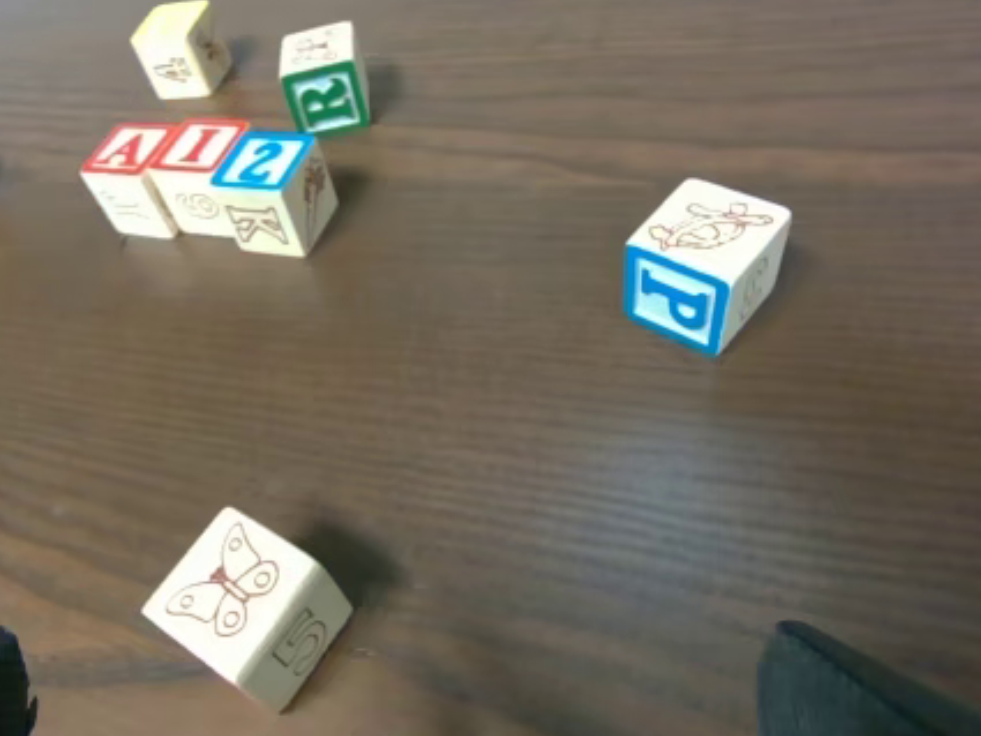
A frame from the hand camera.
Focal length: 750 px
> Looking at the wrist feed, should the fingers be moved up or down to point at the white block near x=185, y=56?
Up.
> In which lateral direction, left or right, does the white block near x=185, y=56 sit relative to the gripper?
Left.
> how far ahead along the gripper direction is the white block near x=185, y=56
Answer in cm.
29.2 cm.
